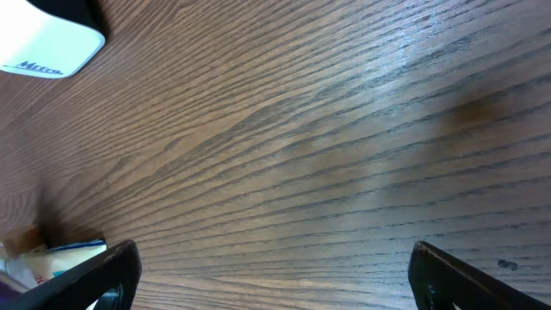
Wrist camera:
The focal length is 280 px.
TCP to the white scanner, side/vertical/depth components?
16.6cm to the left, 6.3cm up, 15.1cm forward.
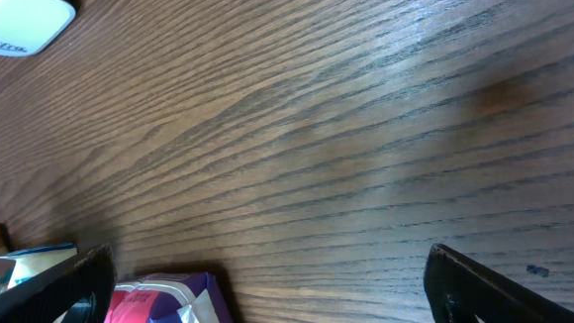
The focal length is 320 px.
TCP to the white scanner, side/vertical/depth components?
16.6cm to the left, 6.3cm up, 15.1cm forward.
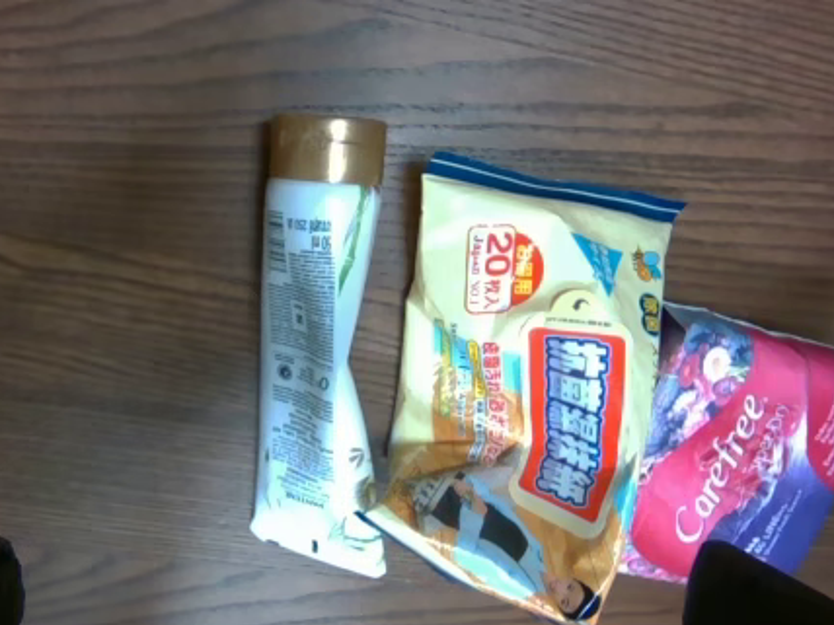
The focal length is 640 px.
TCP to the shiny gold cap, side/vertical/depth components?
0.6cm to the left, 3.6cm up, 18.4cm forward.
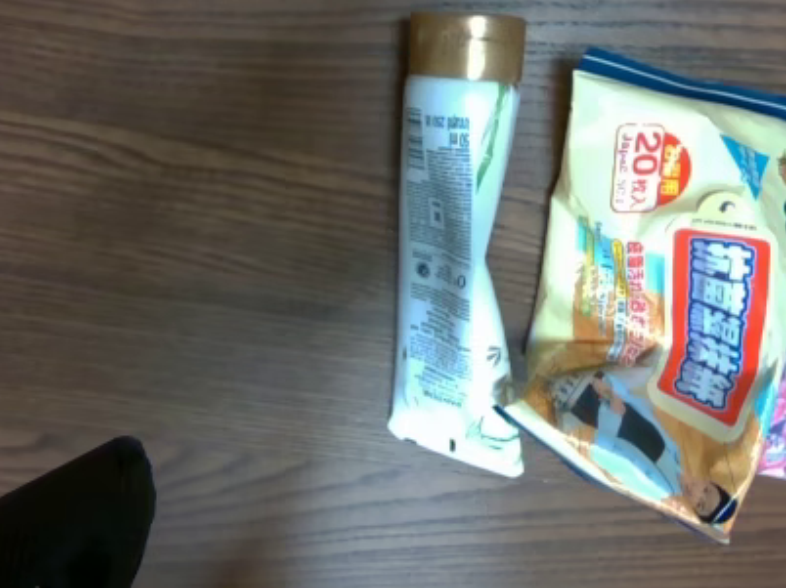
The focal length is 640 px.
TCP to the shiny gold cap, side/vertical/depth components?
0.3cm to the left, 3.6cm up, 18.4cm forward.
